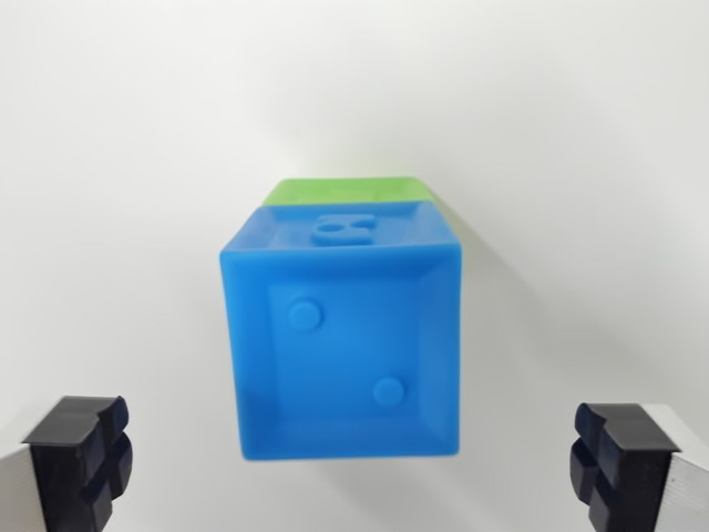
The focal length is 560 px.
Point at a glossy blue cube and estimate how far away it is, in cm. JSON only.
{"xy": [343, 293], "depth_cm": 12.6}
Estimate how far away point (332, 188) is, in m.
0.205
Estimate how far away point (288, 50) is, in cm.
21.0
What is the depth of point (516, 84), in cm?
21.5
